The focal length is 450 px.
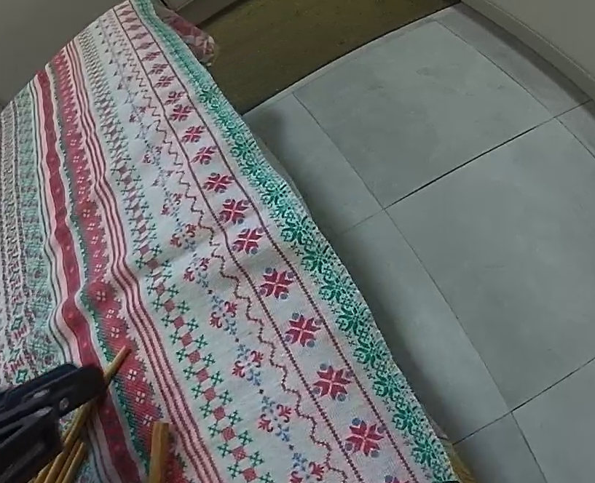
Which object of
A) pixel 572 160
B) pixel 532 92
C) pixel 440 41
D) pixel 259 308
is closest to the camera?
pixel 259 308

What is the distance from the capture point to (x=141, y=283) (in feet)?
0.842

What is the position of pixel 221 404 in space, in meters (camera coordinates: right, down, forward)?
(-0.038, 0.079, 0.207)

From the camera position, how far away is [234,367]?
21.2cm

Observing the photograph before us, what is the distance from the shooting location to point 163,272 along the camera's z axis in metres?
0.251

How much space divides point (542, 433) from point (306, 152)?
1.640 feet

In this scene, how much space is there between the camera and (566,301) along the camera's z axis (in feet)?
1.493

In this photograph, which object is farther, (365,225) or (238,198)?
(365,225)

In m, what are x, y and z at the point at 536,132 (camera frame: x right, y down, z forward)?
(0.329, -0.177, 0.565)

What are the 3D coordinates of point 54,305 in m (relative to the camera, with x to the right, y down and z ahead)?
(-0.175, 0.036, 0.290)

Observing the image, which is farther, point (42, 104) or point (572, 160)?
point (572, 160)

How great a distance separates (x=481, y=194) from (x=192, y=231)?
0.424m

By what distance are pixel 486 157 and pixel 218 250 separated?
1.525ft

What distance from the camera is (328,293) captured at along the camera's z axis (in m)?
0.216

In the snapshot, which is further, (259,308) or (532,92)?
(532,92)

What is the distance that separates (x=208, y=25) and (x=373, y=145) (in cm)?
59.7

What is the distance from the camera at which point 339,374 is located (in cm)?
19.4

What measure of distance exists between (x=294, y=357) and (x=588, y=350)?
1.315ft

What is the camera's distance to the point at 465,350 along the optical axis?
1.552 ft

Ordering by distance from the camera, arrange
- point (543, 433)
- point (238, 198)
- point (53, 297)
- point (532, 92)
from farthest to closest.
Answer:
point (532, 92) > point (543, 433) > point (53, 297) > point (238, 198)

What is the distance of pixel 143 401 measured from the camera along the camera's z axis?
225 millimetres

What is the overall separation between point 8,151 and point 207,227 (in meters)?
0.351

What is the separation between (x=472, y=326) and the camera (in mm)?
483
